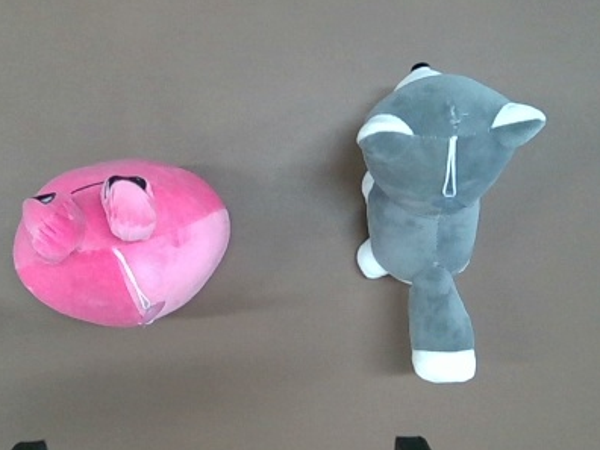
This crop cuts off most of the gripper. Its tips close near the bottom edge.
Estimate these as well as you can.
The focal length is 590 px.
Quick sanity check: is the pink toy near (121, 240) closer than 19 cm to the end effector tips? no
